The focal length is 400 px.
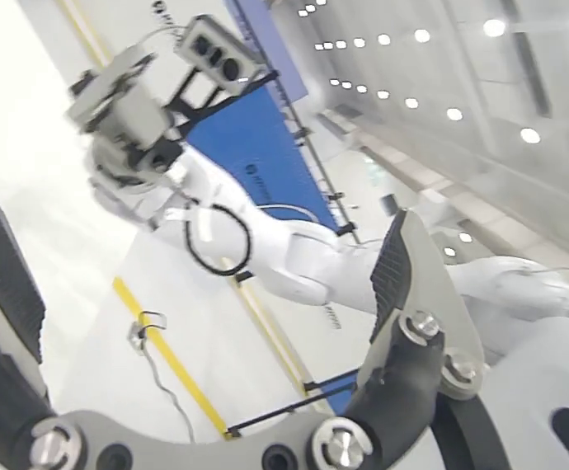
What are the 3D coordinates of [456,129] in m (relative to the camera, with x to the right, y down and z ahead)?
(2.493, -1.558, 6.149)

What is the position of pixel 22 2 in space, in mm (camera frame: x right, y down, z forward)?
(-1574, -1418, 1992)

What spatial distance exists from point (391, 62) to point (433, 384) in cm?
712.0

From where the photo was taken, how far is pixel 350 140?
7.216 metres

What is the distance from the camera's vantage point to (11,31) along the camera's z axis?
53.9 centimetres

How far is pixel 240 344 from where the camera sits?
10.781 feet

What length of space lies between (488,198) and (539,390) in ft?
21.088

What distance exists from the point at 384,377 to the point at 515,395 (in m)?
0.394

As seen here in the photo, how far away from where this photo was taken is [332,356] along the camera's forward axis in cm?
438.4

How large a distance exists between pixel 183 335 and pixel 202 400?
0.364 m

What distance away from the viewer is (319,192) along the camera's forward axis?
3.442 m

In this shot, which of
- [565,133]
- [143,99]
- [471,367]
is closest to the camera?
[471,367]

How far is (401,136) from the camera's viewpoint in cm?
706.8

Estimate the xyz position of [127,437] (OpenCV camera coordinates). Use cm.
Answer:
(-2.4, 3.2, 6.1)

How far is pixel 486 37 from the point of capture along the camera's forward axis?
15.959ft

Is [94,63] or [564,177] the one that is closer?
[94,63]

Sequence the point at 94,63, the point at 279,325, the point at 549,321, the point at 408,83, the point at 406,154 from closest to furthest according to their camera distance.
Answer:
the point at 549,321 → the point at 94,63 → the point at 279,325 → the point at 408,83 → the point at 406,154

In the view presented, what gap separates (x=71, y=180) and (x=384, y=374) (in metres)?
0.610

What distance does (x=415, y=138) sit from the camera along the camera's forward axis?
22.617ft

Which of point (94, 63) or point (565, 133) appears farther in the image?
point (565, 133)

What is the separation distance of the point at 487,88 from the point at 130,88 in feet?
19.672

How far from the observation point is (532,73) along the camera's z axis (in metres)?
4.686
